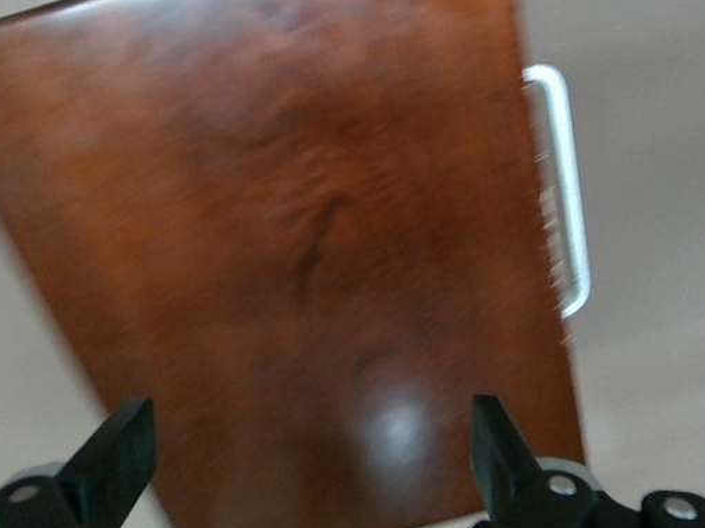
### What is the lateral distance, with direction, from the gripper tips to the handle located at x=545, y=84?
178 millimeters to the right, more or less.

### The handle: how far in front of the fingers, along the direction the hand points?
Around 306 millimeters forward.

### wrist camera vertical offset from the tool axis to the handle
Should be 139 millimeters up.

